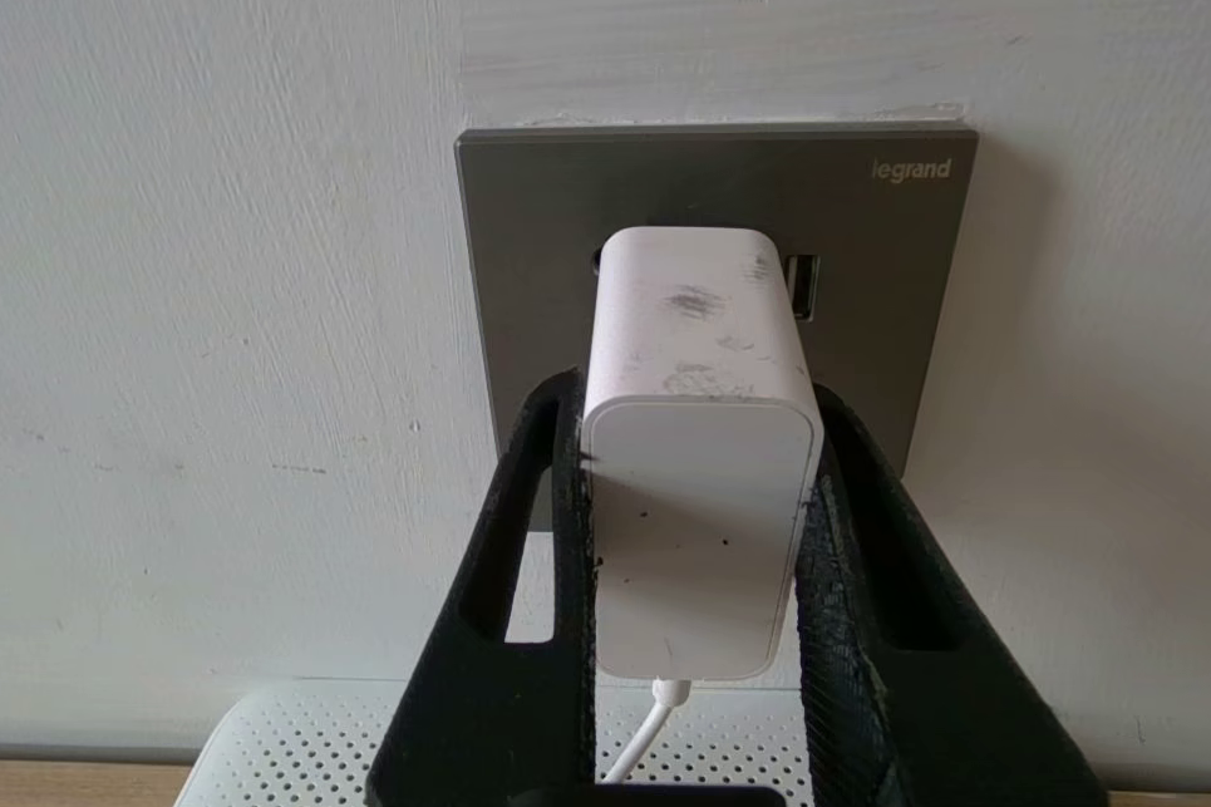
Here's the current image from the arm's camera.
the adapter width across (metres): 0.030
physical length of the adapter (metres): 0.072
farther of the router and the adapter: router
the adapter to the router dist (metres): 0.160
the wall socket distance from lens (metres): 0.135
